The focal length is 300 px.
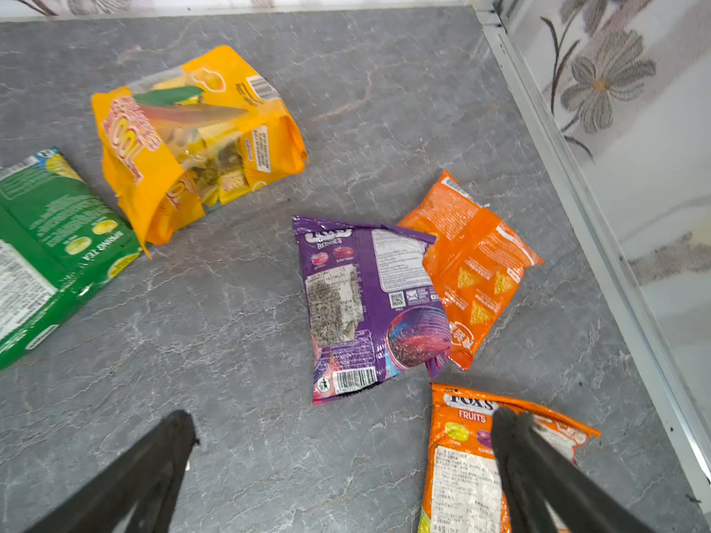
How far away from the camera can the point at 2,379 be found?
0.750 feet

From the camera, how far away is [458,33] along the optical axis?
42.6 cm

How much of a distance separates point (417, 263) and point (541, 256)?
6.72 inches

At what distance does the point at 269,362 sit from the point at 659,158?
0.47 metres

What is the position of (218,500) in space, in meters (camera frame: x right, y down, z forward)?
(-0.104, 0.166, 0.229)

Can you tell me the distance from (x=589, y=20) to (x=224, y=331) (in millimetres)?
558

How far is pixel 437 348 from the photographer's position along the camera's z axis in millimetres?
242

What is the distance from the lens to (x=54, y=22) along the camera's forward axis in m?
0.34

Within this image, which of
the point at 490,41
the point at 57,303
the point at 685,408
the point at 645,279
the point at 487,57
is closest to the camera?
the point at 57,303

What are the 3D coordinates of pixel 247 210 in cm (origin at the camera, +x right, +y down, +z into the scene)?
(-11.0, -5.4, 30.1)

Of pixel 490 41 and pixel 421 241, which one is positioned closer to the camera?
pixel 421 241

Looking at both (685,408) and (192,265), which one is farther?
(685,408)

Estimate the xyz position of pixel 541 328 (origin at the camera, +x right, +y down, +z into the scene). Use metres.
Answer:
(0.184, 0.058, 0.312)

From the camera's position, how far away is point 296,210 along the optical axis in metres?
0.31

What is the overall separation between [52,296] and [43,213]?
0.226ft

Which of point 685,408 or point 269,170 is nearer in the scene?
point 269,170

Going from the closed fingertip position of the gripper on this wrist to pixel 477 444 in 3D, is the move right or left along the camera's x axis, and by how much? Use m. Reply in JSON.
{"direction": "right", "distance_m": 0.101}

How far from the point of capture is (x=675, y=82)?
0.33 meters

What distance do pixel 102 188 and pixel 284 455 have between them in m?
0.29

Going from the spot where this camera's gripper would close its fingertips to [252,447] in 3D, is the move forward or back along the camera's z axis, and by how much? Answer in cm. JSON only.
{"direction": "forward", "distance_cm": 14.7}

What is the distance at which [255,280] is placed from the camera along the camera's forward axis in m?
0.28

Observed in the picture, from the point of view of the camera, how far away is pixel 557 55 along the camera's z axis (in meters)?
0.44

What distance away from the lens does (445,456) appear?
0.805 feet

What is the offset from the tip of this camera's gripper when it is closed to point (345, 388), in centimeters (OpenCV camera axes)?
(-0.2, 4.5, 15.2)

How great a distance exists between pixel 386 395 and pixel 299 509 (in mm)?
105

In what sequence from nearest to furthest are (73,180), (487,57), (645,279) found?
(73,180)
(645,279)
(487,57)

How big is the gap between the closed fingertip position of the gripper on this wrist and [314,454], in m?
0.18
